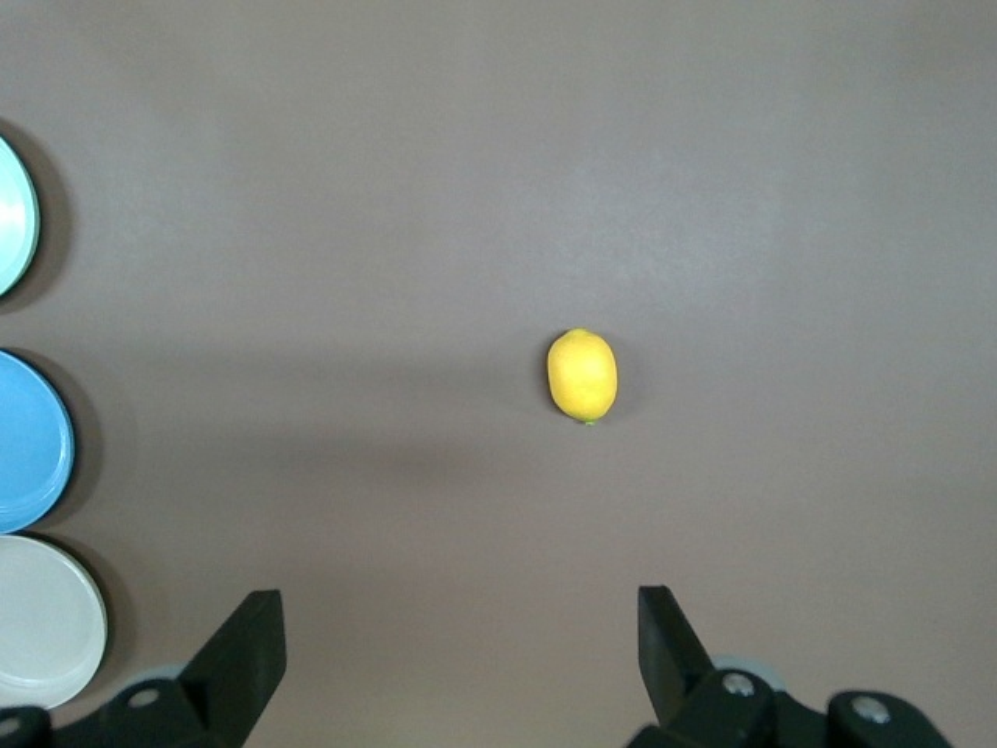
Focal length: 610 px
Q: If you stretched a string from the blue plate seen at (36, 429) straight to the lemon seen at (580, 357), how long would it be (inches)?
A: 21.6 in.
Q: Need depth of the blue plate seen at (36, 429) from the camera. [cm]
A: 60.4 cm.
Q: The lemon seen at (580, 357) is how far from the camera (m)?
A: 0.546 m.
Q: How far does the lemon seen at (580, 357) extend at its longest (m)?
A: 0.086 m.
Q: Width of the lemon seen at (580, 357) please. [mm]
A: 61 mm.
